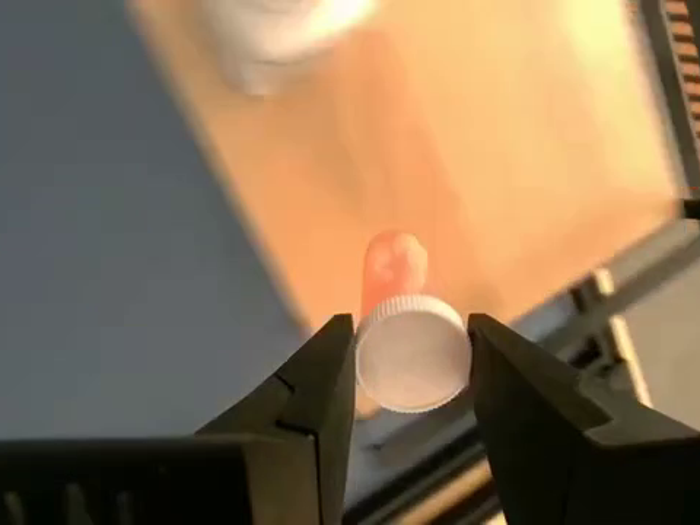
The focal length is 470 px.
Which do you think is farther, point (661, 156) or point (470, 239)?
point (661, 156)

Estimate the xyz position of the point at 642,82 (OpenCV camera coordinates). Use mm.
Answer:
(142, -87, 218)

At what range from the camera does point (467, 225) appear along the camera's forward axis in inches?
8.02

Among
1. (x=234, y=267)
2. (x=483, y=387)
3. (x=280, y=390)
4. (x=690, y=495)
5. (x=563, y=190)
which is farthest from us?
(x=563, y=190)

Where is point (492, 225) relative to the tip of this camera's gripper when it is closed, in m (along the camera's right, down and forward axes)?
(0.046, -0.034, 0.098)

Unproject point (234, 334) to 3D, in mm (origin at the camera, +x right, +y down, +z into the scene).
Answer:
(-47, 30, 198)

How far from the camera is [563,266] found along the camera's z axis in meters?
0.219

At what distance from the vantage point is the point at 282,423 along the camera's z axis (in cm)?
6.1

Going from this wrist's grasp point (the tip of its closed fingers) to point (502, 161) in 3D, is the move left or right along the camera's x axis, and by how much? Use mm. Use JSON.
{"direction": "right", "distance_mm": 50}

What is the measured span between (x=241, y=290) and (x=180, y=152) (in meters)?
0.059

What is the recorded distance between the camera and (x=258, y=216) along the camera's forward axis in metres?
0.180

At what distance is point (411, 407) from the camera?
0.326 feet

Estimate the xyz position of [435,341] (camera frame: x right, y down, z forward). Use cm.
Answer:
(1.7, 1.6, 9.5)

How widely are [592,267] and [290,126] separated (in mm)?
157

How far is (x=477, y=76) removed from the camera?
0.196 meters

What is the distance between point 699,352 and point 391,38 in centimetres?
157.3

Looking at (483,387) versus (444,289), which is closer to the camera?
(483,387)

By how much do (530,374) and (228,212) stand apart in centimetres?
14.4

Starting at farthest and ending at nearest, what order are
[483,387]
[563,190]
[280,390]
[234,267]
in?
[563,190] → [234,267] → [483,387] → [280,390]

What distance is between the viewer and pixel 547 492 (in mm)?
69

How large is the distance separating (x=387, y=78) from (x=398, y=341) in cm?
12.7

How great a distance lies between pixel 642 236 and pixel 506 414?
0.195 metres

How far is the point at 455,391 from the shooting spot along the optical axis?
0.099 meters

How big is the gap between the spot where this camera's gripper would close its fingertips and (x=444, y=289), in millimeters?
99

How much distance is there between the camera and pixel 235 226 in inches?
7.53

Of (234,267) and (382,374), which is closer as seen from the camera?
(382,374)

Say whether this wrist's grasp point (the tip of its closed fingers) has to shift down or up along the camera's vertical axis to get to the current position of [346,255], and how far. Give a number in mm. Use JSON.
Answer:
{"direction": "up", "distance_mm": 20}
